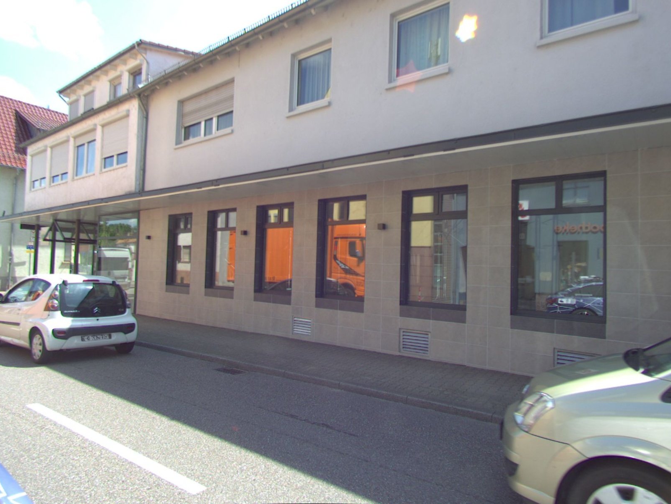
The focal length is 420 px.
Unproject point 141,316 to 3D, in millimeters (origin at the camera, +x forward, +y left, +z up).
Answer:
(7151, 3387, -1088)

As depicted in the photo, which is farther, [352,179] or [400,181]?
[352,179]

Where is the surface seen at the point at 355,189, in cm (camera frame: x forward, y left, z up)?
(807, -38, 117)

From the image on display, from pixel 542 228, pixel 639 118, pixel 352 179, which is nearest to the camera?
pixel 639 118

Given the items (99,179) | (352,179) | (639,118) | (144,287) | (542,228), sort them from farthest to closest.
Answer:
(99,179) → (144,287) → (352,179) → (542,228) → (639,118)

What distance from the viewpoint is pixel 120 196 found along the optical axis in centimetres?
1314

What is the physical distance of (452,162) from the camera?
268 inches

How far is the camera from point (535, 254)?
634cm

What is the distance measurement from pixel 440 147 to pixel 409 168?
53.2 inches

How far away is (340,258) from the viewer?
910 cm

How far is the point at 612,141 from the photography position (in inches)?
222

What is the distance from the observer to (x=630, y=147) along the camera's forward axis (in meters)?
5.58

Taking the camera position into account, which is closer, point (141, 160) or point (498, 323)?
point (498, 323)

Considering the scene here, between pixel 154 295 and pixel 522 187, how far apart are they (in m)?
10.0

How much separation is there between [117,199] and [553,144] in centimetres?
1031

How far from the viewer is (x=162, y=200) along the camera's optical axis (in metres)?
12.0

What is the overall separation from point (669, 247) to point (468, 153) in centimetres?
279

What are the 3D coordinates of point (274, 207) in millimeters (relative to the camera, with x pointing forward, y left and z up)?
(9551, 1417, 987)

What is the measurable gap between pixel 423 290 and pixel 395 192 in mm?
1795

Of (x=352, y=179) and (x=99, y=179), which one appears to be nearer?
(x=352, y=179)

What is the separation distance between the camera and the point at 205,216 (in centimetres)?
1078

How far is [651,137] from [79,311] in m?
8.29

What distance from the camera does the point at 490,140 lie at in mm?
5421
